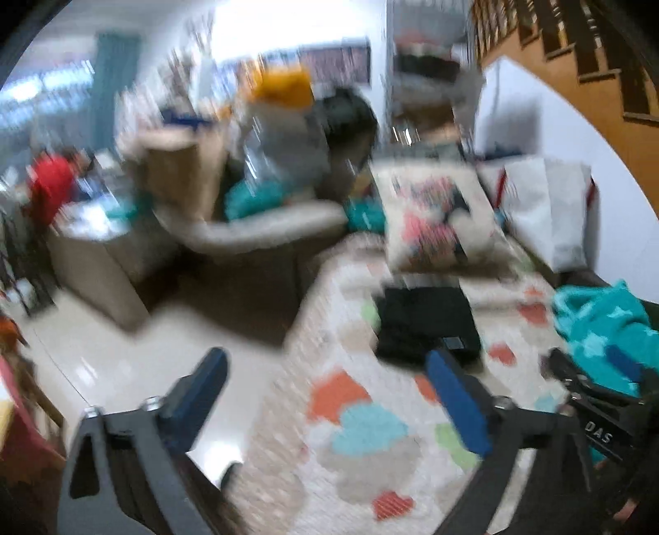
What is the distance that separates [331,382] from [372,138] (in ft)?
3.780

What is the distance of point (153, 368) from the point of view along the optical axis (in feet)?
2.324

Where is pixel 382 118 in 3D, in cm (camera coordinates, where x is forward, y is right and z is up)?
(92.8, 23.9, 68.1)

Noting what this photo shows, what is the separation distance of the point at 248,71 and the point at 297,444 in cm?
105.2

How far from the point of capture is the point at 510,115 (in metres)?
1.086

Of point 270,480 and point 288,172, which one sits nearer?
point 270,480

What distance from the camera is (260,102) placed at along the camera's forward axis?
28.36 inches

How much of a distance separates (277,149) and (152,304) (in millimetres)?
933

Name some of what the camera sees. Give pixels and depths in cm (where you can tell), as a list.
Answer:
- black pants [426,325]: 37.7 cm
- heart-patterned quilt [362,461]: 23.1 cm
- printed cushion [432,218]: 59.3 cm
- white bag [547,205]
- beige armchair [247,230]: 71.1 cm

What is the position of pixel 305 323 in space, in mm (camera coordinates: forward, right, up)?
(494, -45, -97)

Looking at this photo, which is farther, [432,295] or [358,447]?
[432,295]

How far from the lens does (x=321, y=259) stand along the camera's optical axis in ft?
2.356

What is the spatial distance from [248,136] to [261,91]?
18.5 centimetres

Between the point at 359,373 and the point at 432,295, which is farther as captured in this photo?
the point at 432,295

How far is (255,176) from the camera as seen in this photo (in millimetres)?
726

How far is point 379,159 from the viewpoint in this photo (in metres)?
0.950

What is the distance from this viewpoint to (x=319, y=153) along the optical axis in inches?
36.55

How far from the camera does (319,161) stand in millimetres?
921
